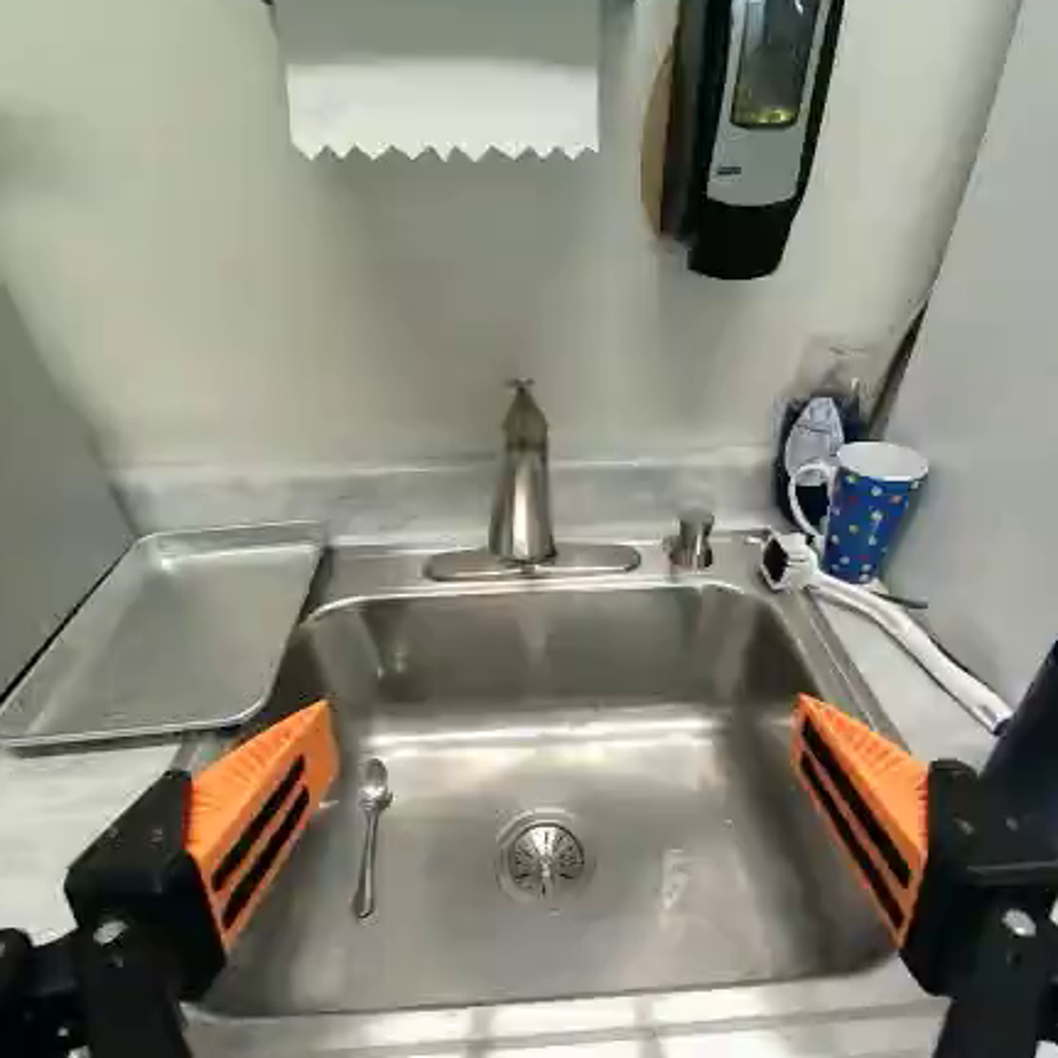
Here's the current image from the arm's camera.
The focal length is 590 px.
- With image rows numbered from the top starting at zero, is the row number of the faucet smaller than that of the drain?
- Yes.
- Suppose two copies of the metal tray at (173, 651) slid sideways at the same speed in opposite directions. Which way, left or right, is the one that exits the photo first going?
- Left.
